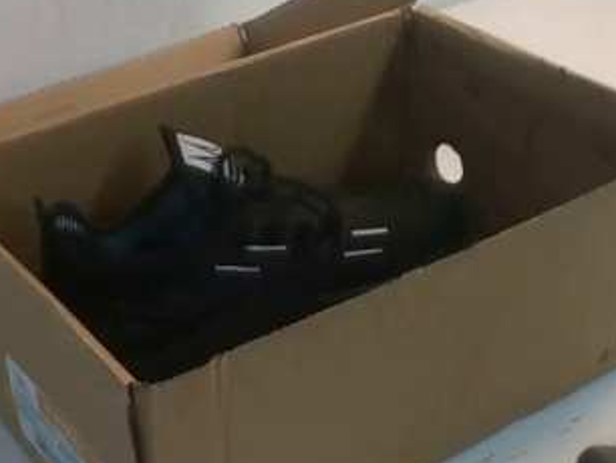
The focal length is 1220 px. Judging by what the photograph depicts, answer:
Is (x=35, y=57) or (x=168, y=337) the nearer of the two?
(x=168, y=337)

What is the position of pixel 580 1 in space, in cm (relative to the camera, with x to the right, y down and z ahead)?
(22.5, -19.1, 105.7)

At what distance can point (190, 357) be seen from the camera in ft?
1.974

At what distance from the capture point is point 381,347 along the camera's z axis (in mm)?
508

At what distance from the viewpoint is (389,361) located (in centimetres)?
51.6

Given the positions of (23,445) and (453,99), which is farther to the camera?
(453,99)

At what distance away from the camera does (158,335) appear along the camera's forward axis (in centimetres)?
59.8

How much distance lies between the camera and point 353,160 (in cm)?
74.5

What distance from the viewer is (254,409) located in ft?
1.580

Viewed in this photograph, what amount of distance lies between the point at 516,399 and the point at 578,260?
0.078m

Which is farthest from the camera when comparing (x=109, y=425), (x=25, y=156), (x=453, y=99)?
(x=453, y=99)

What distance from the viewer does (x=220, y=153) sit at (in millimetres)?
620

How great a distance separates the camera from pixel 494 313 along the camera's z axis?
1.785 ft

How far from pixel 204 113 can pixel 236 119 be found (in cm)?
2.2

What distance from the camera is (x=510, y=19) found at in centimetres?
103.0

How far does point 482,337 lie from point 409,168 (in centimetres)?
23.8

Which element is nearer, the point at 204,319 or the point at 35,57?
the point at 204,319

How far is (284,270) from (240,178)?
5.2 centimetres

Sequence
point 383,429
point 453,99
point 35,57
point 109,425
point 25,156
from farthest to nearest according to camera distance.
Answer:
point 35,57 → point 453,99 → point 25,156 → point 383,429 → point 109,425

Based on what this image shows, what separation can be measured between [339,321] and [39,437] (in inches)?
6.69

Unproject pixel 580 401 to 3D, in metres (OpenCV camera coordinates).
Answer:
(0.137, 0.086, 0.630)

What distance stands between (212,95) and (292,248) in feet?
0.333

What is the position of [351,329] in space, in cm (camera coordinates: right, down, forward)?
(1.7, 3.9, 49.1)
